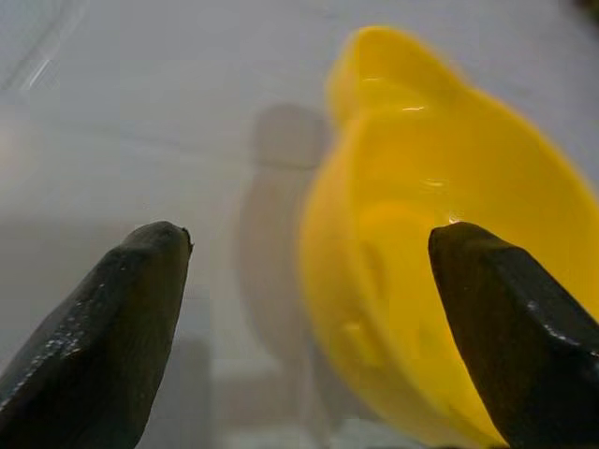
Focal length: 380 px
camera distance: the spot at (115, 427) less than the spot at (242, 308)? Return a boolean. True
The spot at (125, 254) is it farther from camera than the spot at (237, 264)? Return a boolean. False
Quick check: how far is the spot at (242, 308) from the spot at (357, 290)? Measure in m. About 0.042 m.
